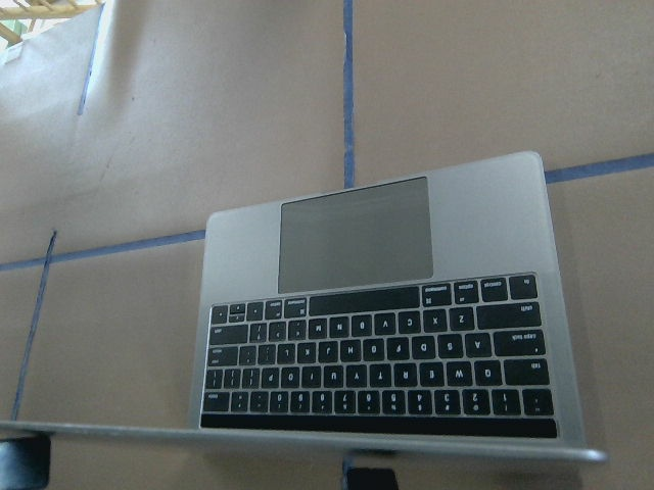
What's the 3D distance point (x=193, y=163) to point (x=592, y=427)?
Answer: 17.1 in
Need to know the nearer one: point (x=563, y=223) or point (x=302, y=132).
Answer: point (x=563, y=223)
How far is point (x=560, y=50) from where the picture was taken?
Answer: 14.8 in
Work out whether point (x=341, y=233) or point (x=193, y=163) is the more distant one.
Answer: point (x=193, y=163)
